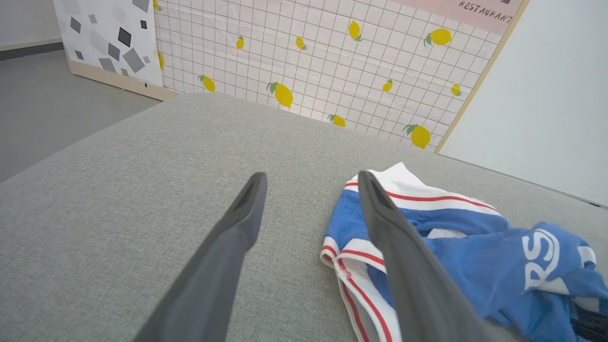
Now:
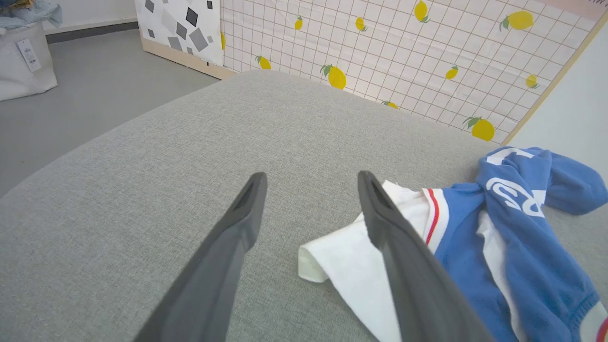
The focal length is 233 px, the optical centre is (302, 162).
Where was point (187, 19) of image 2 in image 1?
[119, 39]
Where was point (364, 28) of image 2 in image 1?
[304, 47]
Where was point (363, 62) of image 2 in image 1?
[307, 79]
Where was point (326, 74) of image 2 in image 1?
[272, 91]
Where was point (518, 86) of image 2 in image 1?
[445, 95]
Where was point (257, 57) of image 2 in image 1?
[200, 76]
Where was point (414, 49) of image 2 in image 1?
[353, 65]
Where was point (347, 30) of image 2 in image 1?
[288, 49]
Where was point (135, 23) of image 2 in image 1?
[59, 43]
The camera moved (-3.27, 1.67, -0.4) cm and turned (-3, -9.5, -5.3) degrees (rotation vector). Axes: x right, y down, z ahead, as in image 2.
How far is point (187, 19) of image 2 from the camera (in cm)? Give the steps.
Same point in image 1: (119, 39)
Lens distortion: too large to triangulate
Estimated depth ≈ 106.5 cm
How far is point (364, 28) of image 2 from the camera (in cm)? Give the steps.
Same point in image 1: (304, 47)
Lens distortion: small
Corrected for the turn = (304, 47) rotated by (3, 9.5, 5.3) degrees = (355, 32)
Shift in x = 355 - 364 = -9 px, too small to triangulate
Estimated depth ≈ 81.9 cm
